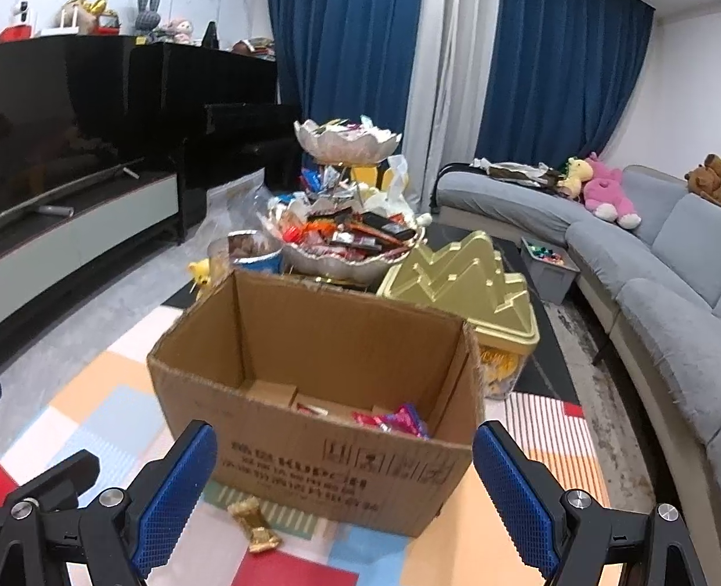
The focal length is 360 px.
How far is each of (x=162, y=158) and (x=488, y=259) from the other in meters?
1.803

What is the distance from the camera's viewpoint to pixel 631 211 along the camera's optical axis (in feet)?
5.611

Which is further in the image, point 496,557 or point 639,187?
point 639,187

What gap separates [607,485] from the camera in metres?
0.715

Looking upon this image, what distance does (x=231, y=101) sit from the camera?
2.062 meters

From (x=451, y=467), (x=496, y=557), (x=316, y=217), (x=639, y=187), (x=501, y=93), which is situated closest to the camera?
(x=451, y=467)

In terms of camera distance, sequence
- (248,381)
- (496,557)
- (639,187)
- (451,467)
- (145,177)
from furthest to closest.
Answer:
(639,187) → (145,177) → (248,381) → (496,557) → (451,467)

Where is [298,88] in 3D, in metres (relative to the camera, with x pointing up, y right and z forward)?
(1.607, -0.458, 2.442)

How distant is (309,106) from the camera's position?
2.452 m

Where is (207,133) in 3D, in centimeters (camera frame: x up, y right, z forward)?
(78.3, -72.1, 149.6)

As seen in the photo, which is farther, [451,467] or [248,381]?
[248,381]

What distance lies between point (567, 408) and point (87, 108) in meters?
1.983

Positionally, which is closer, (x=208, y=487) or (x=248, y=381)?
(x=208, y=487)

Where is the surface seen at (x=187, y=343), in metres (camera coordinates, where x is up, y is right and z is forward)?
(-0.040, -0.143, 0.270)

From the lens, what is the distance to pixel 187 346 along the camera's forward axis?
27.0 cm

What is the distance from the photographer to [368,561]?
24.1 centimetres

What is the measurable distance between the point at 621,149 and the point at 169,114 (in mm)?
3090

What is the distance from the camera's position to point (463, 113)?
7.649 feet

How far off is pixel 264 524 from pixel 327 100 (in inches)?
106.98

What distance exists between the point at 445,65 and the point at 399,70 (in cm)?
33.7

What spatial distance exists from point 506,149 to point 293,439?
8.840 ft

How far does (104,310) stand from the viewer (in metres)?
1.156

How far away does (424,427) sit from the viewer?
37.3cm
